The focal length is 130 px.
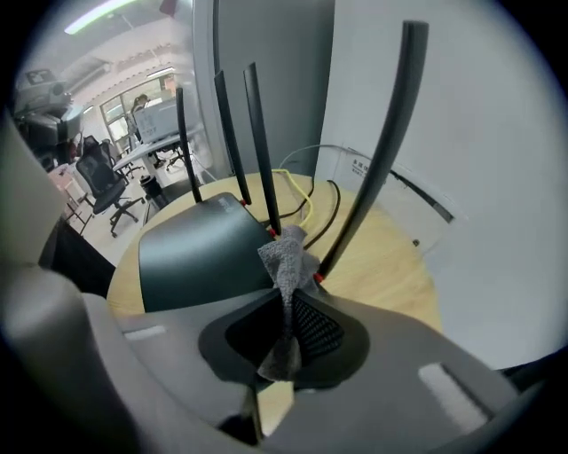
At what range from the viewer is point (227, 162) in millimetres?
365

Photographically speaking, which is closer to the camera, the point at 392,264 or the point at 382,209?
the point at 392,264

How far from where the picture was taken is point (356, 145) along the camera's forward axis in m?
0.287

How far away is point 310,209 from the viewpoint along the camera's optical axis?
24.5 centimetres

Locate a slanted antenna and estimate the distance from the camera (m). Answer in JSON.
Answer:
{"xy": [384, 136], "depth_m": 0.043}

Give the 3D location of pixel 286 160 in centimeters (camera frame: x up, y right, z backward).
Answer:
(26.6, 0.0, -52.3)

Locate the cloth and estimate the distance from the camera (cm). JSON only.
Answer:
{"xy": [286, 260], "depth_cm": 11.0}

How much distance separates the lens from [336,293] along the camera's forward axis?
0.522 ft

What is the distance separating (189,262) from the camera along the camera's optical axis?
13.3cm

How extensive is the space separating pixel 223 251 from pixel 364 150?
36.0cm

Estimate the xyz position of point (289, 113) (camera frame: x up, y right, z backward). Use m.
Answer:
(0.392, 0.013, -0.392)

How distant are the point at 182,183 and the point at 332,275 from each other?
101.1 cm

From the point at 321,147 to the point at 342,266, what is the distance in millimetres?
376

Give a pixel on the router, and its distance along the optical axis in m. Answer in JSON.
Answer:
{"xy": [200, 249], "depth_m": 0.146}

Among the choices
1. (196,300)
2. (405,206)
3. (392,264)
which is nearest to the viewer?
(196,300)

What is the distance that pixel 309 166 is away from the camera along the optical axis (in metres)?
0.651

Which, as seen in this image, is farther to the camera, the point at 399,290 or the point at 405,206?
the point at 405,206

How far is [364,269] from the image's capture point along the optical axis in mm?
182

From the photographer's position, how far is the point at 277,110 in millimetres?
357

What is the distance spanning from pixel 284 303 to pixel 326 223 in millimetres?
173
